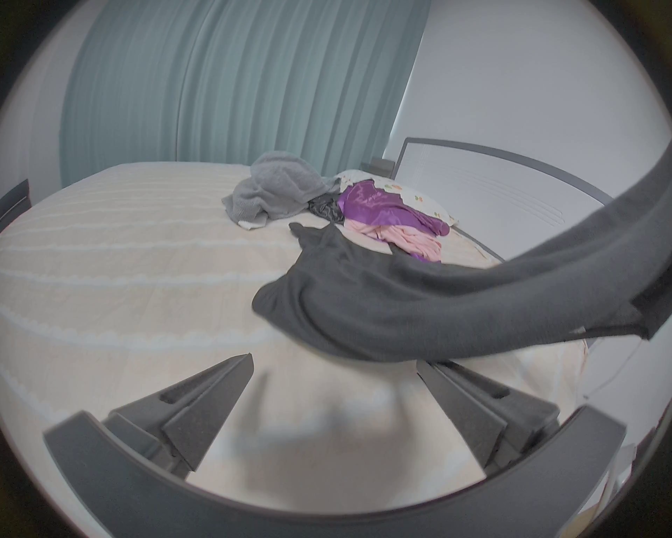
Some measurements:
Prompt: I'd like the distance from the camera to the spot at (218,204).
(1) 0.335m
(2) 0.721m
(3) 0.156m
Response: 1

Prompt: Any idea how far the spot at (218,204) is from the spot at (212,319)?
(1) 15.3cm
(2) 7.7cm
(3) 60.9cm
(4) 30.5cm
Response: 4

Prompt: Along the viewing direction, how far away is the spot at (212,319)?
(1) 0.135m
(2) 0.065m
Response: 1

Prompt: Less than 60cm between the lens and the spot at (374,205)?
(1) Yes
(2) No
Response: 1

